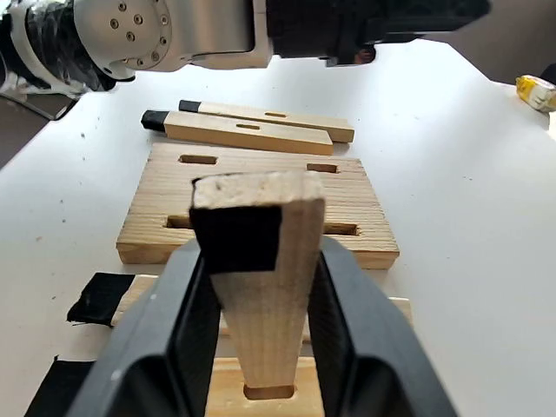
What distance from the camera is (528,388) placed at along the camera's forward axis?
19.6 centimetres

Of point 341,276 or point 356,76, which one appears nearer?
point 341,276

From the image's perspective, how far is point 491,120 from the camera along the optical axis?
471mm

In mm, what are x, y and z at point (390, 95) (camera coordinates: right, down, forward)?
(223, -235, 487)

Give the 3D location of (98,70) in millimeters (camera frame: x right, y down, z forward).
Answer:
(-127, -114, 196)

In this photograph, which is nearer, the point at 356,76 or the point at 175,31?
the point at 175,31

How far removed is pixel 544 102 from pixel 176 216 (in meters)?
0.728

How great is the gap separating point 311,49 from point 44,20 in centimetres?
18.3

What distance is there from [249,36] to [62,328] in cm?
24.0

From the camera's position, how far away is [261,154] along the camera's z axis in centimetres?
29.6

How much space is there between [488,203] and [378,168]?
13.8cm

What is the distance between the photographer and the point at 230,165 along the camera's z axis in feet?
0.913

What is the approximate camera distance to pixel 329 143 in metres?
0.328

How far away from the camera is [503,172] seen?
1.220 ft

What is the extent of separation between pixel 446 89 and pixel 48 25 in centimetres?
63.8

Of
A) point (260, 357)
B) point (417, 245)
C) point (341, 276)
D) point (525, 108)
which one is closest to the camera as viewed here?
point (341, 276)

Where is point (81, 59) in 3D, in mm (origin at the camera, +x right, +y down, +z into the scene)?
(-135, -118, 188)

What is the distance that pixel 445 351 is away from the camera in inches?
8.16

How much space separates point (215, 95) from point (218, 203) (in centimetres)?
41.2

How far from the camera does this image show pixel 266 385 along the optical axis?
0.131 metres

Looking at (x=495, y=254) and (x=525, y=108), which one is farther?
(x=525, y=108)

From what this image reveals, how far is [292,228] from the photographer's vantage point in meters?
0.067

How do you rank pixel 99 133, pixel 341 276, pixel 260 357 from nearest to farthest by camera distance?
pixel 341 276 < pixel 260 357 < pixel 99 133
